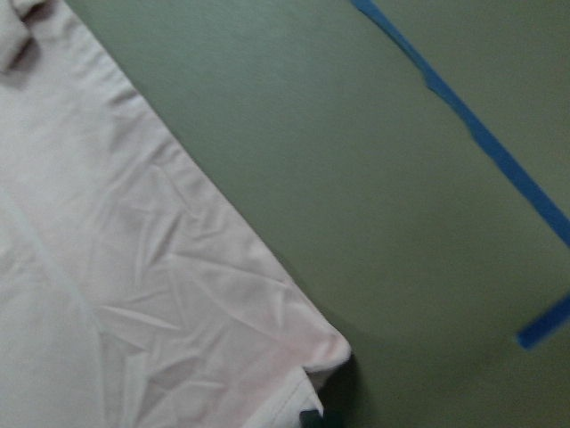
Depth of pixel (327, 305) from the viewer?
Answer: Approx. 23.9 cm
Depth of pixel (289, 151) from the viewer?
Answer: Approx. 25.5 cm
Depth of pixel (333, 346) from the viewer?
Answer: Approx. 23.4 cm
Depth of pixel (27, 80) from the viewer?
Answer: Approx. 29.0 cm
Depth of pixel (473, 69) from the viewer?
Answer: Approx. 24.4 cm
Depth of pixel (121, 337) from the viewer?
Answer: Approx. 25.4 cm
